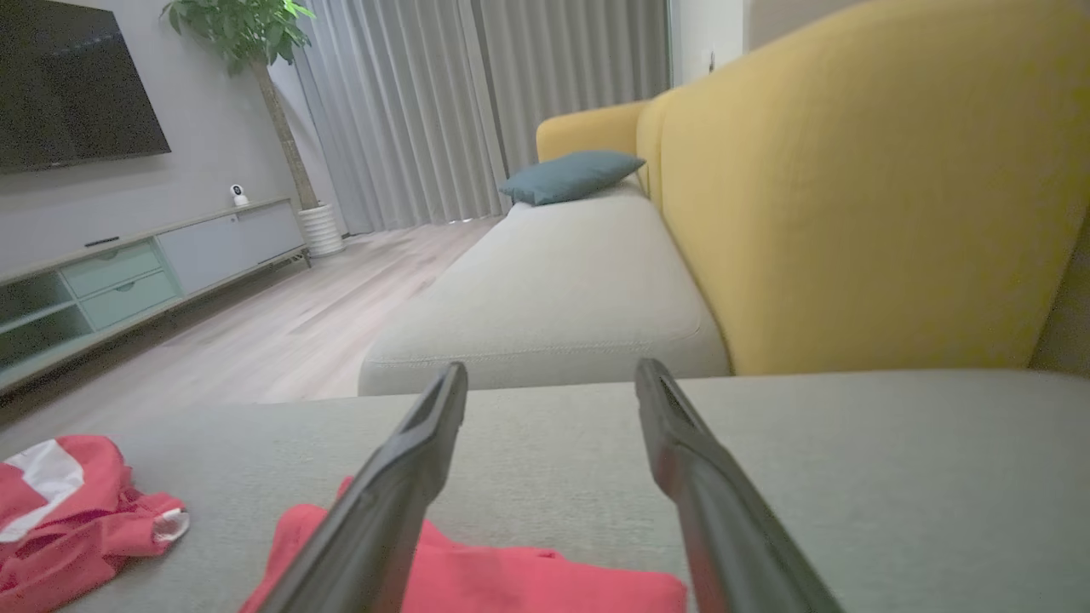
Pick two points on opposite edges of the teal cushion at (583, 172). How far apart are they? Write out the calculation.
True size ~ 51.9 cm
Endpoints: (510, 196), (634, 157)
Size in the image = sqrt((634 - 510)**2 + (196 - 157)**2) = 130 px
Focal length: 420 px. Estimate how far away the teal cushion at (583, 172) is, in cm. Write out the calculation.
Distance from the camera = focal length * true size / size in the image = 420 * 51.9 / 130 = 167.7 cm
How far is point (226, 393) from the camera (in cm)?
138.1
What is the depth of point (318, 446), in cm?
38.6
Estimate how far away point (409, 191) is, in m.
3.76
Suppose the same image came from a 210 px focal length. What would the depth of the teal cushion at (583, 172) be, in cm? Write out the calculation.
Distance from the camera = focal length * true size / size in the image = 210 * 51.9 / 130 = 83.8 cm
